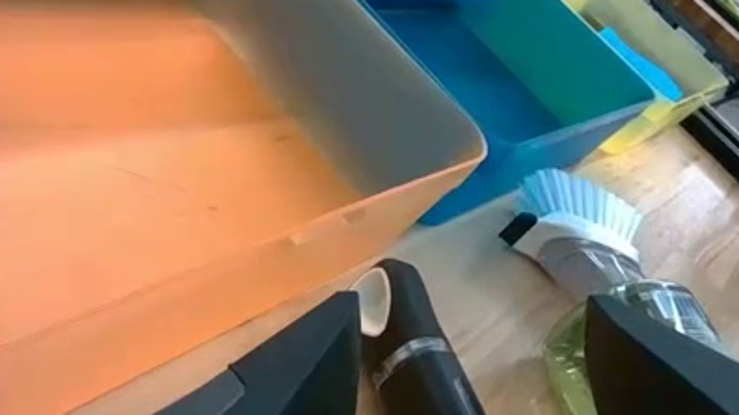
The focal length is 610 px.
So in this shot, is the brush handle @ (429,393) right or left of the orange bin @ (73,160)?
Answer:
right
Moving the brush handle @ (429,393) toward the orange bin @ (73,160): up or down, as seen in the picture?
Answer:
up
